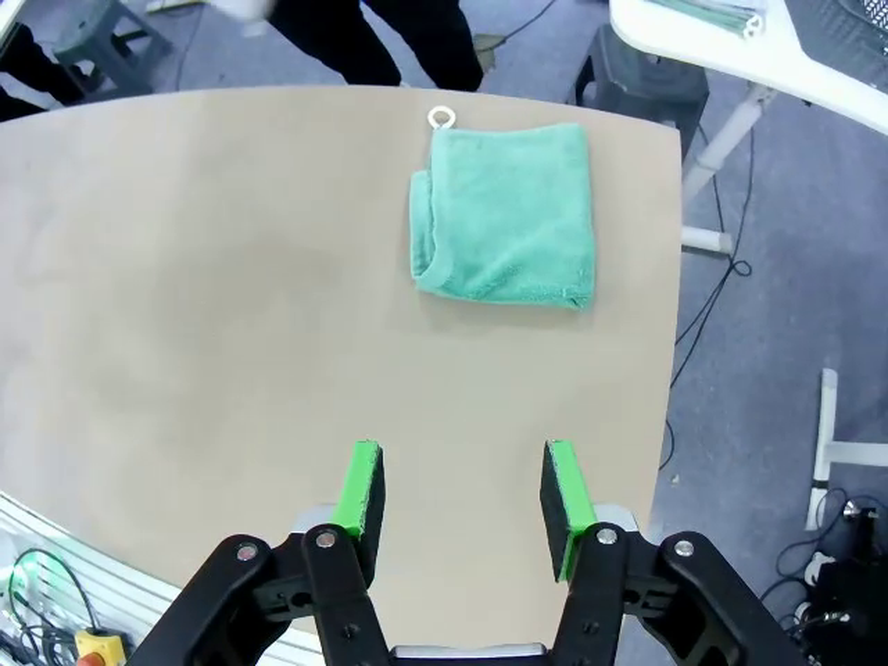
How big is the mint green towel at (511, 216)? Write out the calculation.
Physical span: about 17.5 cm
Edge pixels: (410, 216), (590, 216)
Span in pixels = 590 - 410 = 180 px
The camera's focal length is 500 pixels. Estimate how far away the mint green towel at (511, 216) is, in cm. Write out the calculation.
Depth = focal length * physical span / span in pixels = 500 * 17.5 / 180 = 48.6 cm
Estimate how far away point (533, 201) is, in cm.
47.1
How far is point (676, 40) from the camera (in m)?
0.517
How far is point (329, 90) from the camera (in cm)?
53.3
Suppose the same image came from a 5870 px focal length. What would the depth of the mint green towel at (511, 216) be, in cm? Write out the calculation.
Depth = focal length * physical span / span in pixels = 5870 * 17.5 / 180 = 570.7 cm
